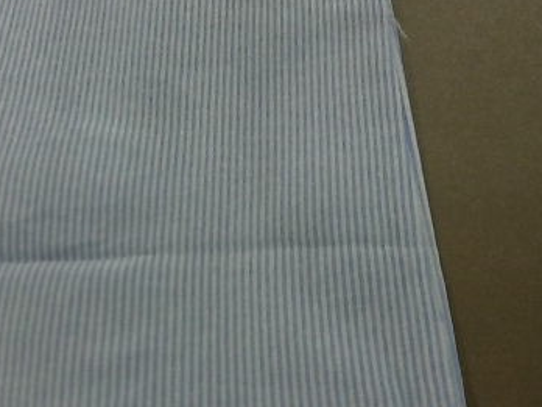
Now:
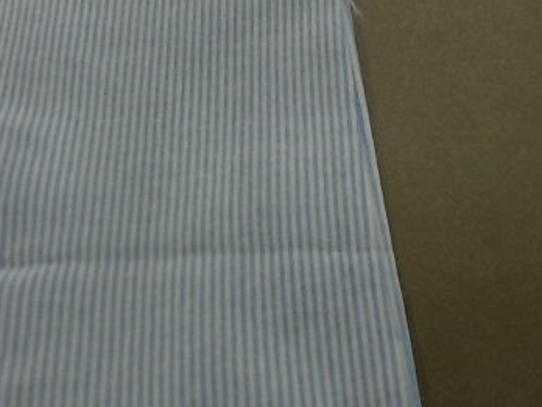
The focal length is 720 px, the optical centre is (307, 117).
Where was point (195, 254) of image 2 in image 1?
[268, 247]
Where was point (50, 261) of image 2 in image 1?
[147, 252]
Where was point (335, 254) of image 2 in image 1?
[387, 248]
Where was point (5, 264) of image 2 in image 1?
[109, 255]
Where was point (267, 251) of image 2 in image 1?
[329, 245]
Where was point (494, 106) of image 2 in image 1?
[525, 118]
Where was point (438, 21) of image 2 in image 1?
[475, 41]
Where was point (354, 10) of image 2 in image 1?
[400, 32]
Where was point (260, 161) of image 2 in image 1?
[322, 167]
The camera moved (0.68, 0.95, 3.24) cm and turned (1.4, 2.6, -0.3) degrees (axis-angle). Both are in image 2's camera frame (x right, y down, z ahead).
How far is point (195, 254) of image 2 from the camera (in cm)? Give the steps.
Match in image 1: (268, 247)
Lens distortion: small
Corrected for the turn = (268, 247) rotated by (-1.4, -2.6, 0.3) degrees = (234, 265)
Parallax in x = 234 - 195 = 39 px
Pixels from centre = 234 - 307 = -73 px
Depth = (focal length * move right - pixels from centre * move ahead) / parallax = (720 * 0.68 - (-73) * 3.24) / 39 = (489.6 - (-236.52)) / 39 = 726.12 / 39 = 18.6 cm
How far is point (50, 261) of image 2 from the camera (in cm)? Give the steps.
Match in image 1: (147, 252)
Lens distortion: small
Corrected for the turn = (147, 252) rotated by (-1.4, -2.6, 0.3) degrees = (111, 271)
Parallax in x = 111 - 50 = 61 px
Pixels from centre = 111 - 307 = -196 px
Depth = (focal length * move right - pixels from centre * move ahead) / parallax = (720 * 0.68 - (-196) * 3.24) / 61 = (489.6 - (-635.04)) / 61 = 1124.64 / 61 = 18.4 cm
